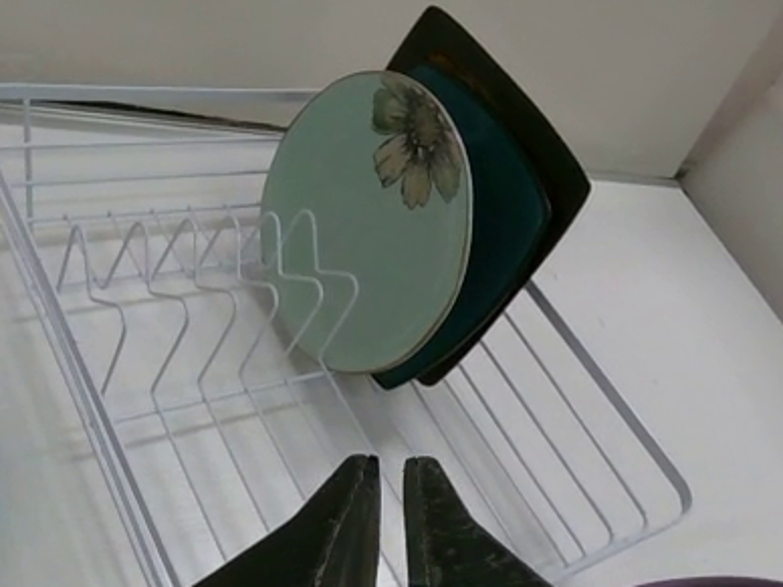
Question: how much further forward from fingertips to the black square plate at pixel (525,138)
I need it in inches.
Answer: 13 in or so.

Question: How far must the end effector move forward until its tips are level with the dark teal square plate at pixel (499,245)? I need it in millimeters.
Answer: 291 mm forward.

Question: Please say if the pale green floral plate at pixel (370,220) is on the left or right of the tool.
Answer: Left, no doubt.

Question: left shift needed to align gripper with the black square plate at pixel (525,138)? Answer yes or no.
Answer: no

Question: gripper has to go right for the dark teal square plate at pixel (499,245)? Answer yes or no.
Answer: yes

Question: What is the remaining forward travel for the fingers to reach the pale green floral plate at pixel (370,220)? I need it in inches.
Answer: The pale green floral plate at pixel (370,220): 13 in.

